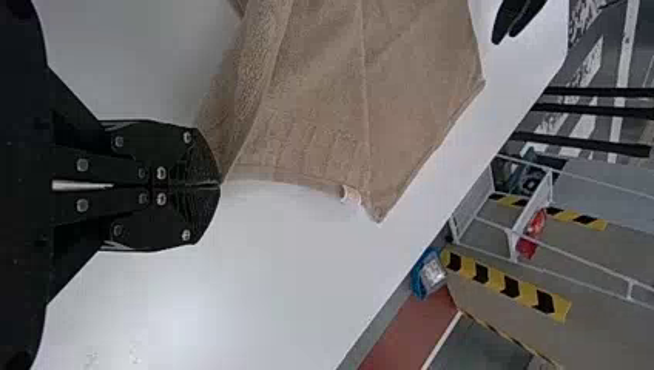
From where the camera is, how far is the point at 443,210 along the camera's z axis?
0.607m

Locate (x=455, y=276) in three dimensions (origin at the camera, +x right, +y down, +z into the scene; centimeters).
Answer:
(87.6, 66.0, 236.1)

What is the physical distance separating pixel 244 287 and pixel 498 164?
8.849ft

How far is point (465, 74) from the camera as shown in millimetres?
549

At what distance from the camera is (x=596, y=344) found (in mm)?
1802

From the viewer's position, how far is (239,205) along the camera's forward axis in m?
0.349

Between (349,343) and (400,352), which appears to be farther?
(400,352)

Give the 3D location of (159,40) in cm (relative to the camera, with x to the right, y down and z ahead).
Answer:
(-15.0, -12.4, 28.9)

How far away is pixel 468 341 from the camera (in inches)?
130.74

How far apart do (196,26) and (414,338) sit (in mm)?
2634

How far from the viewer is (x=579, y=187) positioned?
2.281 meters

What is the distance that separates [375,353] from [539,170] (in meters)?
1.839

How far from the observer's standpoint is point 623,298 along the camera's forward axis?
1625 millimetres

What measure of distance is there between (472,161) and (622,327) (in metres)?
1.745

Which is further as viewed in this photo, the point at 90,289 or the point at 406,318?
the point at 406,318

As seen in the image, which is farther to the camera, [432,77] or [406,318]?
[406,318]

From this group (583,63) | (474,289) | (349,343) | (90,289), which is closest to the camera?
(90,289)

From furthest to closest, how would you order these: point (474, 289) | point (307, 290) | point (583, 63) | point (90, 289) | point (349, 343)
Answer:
point (583, 63) → point (474, 289) → point (349, 343) → point (307, 290) → point (90, 289)

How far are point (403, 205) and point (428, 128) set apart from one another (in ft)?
0.410

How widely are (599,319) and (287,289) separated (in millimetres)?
2040

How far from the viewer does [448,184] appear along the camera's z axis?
0.599 metres

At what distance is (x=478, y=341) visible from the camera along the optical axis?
3.531m

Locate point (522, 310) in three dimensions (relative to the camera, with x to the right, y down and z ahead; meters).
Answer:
(1.181, 0.790, 2.062)
